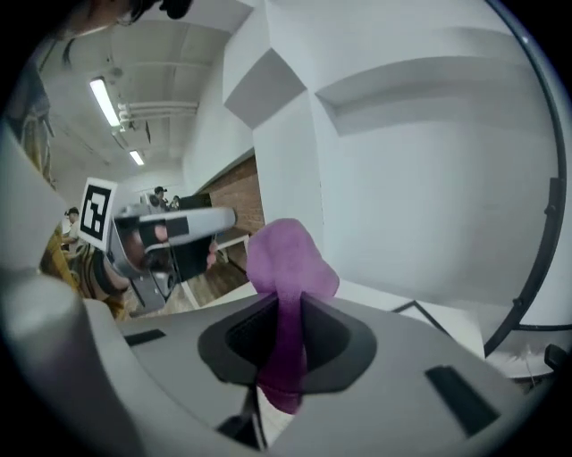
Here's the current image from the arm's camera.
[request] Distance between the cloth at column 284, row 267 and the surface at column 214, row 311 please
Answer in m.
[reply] roughly 0.059 m
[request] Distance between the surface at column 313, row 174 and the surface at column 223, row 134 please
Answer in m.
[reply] roughly 1.130 m
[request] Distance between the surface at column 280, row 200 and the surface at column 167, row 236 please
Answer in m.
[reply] roughly 0.555 m
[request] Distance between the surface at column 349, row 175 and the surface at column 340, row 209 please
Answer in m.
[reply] roughly 0.155 m
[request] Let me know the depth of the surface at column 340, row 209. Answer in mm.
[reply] roughly 589 mm
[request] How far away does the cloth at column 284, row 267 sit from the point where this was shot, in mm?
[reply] roughly 105 mm
